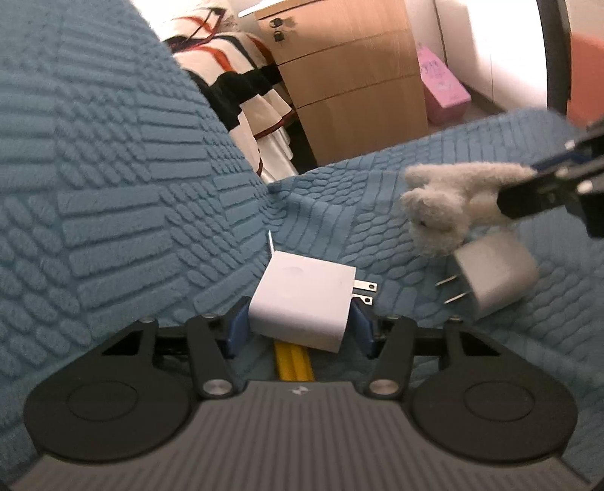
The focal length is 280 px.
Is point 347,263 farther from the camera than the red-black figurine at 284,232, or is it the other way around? Not in view.
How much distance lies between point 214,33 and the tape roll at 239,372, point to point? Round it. No tape roll in view.
